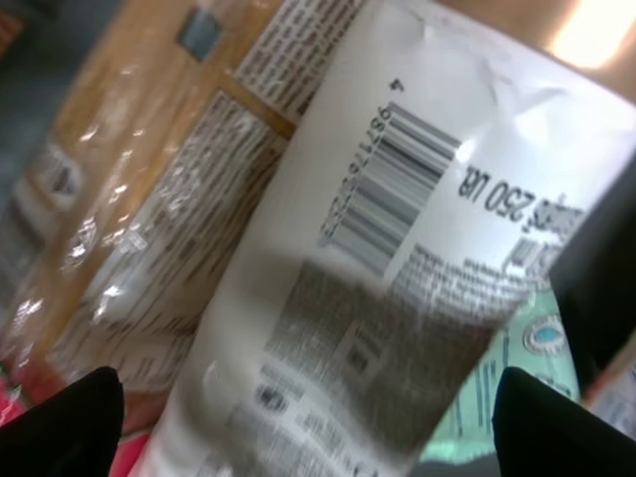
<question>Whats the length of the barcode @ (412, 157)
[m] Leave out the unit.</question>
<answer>0.025</answer>
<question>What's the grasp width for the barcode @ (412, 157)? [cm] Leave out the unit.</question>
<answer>1.1</answer>
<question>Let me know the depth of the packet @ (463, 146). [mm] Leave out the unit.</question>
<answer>64</answer>
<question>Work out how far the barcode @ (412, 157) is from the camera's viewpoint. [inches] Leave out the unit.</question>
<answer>2.7</answer>
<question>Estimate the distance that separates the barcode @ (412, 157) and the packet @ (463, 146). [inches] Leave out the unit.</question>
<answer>0.3</answer>
